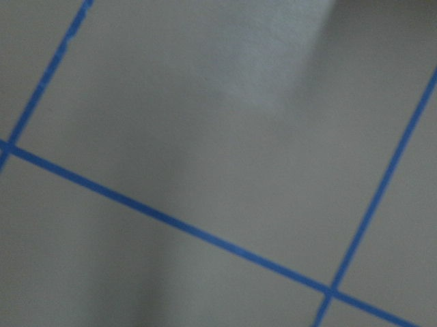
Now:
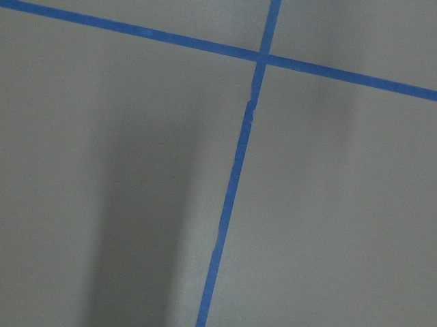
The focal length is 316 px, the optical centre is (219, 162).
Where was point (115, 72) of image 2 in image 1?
[207, 283]
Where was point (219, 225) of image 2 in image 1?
out of view
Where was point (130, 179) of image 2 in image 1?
out of view
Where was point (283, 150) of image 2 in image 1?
out of view
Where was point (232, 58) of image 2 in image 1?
[311, 291]
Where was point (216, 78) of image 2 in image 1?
[294, 305]
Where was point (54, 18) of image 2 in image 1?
[162, 222]
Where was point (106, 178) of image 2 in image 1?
out of view
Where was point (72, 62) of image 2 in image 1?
[169, 266]
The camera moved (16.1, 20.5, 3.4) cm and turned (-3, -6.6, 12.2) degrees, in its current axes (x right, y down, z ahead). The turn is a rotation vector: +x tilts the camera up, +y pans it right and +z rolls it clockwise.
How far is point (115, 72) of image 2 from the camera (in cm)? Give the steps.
Same point in image 1: (207, 283)
Lens distortion: small
Corrected for the turn = (207, 283) rotated by (3, 6.6, -12.2) degrees = (267, 261)
Shift in y = 261 − 72 = 189 px
Pixels from centre = 261 − 162 = 99 px
Depth = (focal length × move down − pixels from centre × move ahead) / shift = (316 × 20.5 − 99 × 3.4) / 189 = (6478 − 336.6) / 189 = 6141.4 / 189 = 32.5 cm
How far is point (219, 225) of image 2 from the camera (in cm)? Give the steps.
Same point in image 1: out of view, so can't triangulate
Estimated depth ≈ 32.8 cm
